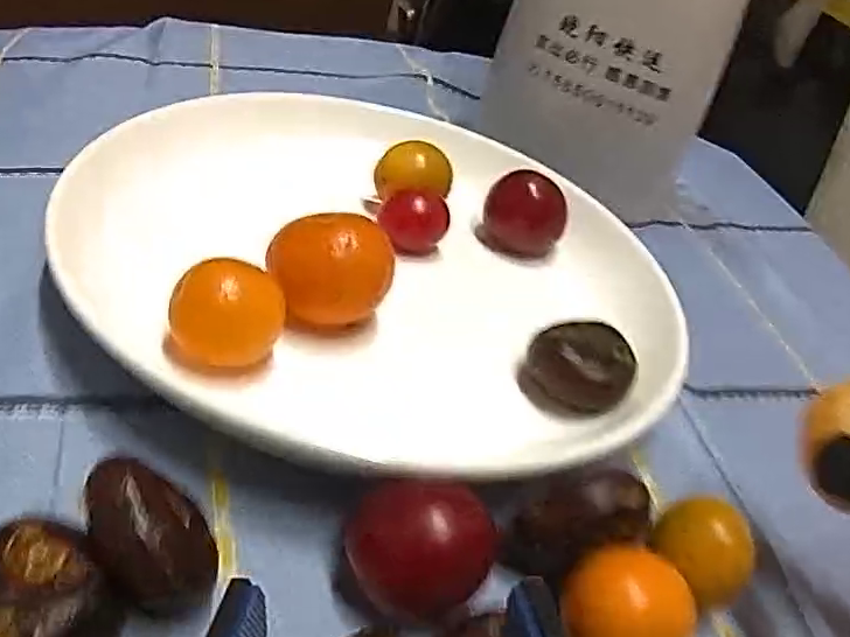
Query: If the camera swivels sideways, in which direction, right or left, does the white plate at pixel (185,183) get centred before it is lost?
Result: left
Query: Assuming grippers parked at each side edge of the image and the closer one picks things up, will the right gripper pick up the white plate at pixel (185,183)?
Result: no
